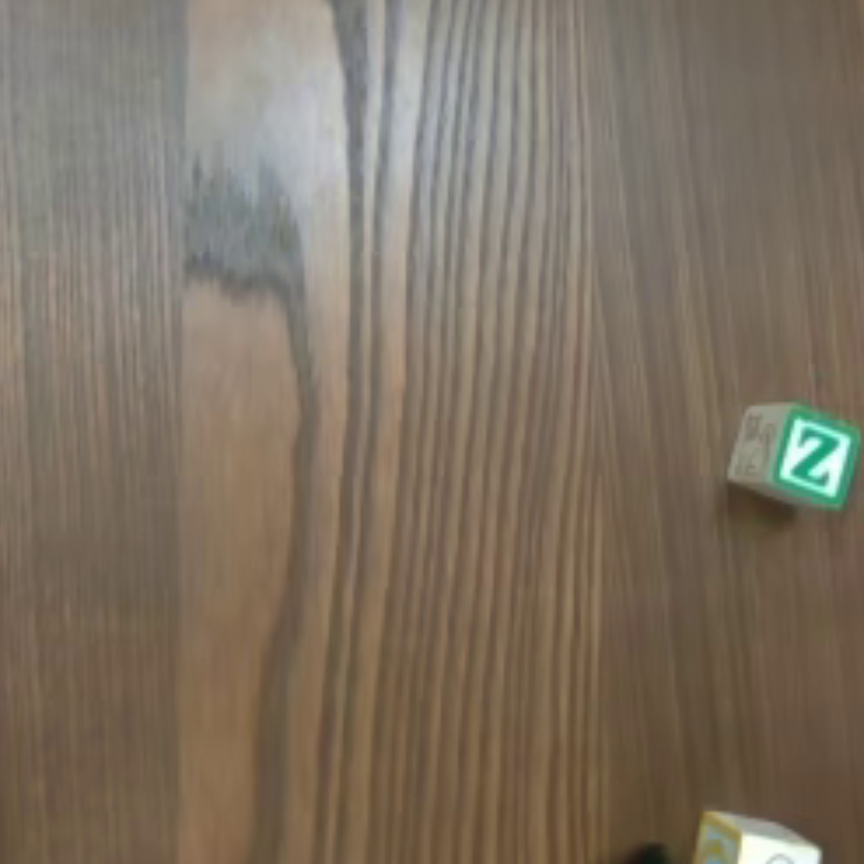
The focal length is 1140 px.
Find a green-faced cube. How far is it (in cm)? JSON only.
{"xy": [795, 456], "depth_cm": 39.8}
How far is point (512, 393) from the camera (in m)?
0.415
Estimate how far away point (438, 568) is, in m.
0.402
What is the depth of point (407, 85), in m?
0.422
